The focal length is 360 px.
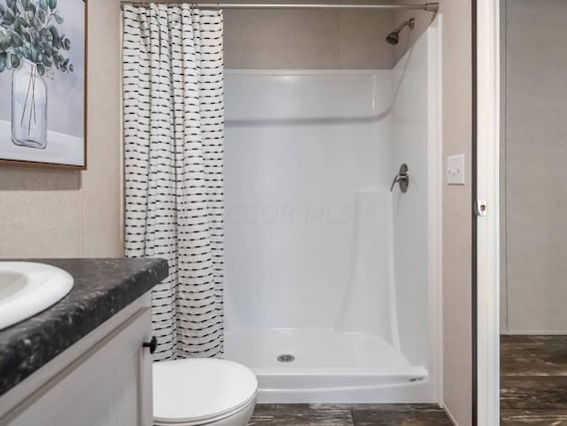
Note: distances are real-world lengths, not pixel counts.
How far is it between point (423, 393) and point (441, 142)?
118 centimetres

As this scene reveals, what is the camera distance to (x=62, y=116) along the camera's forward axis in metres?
1.13

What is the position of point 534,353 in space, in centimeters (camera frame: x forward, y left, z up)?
(205, -144, -81)

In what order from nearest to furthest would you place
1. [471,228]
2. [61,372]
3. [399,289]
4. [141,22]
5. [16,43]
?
[61,372], [16,43], [471,228], [141,22], [399,289]

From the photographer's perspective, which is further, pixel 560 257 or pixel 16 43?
pixel 560 257

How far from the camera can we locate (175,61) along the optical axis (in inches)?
63.6

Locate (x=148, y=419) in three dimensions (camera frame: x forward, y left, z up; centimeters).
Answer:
(73, 27, -41)

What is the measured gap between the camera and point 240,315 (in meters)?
2.48

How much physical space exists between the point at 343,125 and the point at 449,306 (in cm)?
139

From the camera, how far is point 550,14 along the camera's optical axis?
2130mm

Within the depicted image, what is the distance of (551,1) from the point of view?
2.13 metres

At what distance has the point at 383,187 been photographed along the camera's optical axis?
244 centimetres

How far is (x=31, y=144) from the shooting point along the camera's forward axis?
3.28ft

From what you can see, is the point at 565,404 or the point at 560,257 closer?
the point at 565,404

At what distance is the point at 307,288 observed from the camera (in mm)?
2486

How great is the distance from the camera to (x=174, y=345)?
1653 millimetres

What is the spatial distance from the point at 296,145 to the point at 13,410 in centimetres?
226

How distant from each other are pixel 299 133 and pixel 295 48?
0.58m

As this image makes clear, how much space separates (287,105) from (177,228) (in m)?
1.26

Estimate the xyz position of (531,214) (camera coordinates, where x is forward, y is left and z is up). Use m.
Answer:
(2.19, -1.52, -0.01)

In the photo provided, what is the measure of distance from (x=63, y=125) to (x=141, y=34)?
2.34 feet

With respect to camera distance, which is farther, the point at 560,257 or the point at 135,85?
the point at 560,257

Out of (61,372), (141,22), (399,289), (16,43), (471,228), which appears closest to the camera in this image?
(61,372)
